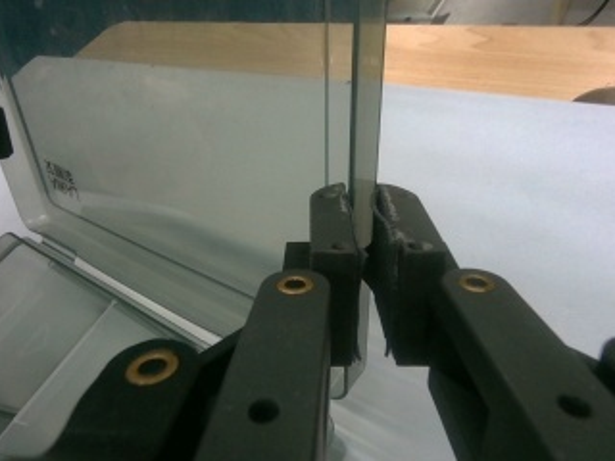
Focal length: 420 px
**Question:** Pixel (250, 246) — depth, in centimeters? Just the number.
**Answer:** 16.0

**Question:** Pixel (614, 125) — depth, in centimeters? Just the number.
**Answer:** 19.2

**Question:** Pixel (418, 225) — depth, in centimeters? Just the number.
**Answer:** 8.9

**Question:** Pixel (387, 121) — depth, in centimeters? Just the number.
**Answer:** 24.2

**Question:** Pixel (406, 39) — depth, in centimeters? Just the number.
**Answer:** 32.2

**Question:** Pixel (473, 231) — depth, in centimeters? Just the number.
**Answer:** 18.4

